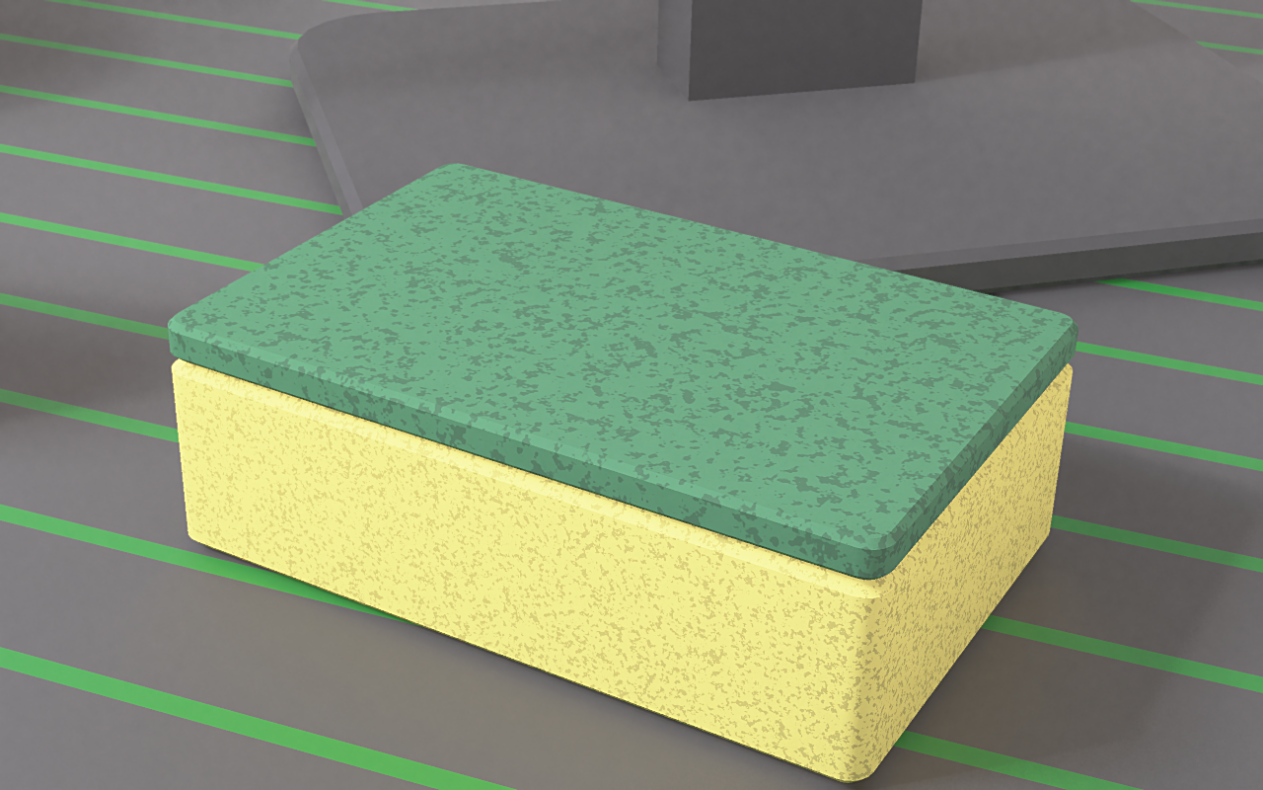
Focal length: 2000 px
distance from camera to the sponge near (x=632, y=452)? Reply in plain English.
About 25.7 cm from the camera.
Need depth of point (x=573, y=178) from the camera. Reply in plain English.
Its depth is about 41.0 cm.
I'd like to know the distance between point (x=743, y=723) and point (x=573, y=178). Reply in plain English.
~17.4 cm
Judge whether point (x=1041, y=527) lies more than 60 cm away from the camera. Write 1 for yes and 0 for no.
0
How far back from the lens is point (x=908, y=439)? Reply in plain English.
The camera is 26.1 cm from point (x=908, y=439).
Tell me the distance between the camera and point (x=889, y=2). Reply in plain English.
Around 45.3 cm.
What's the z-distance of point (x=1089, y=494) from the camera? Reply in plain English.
Approximately 32.4 cm.
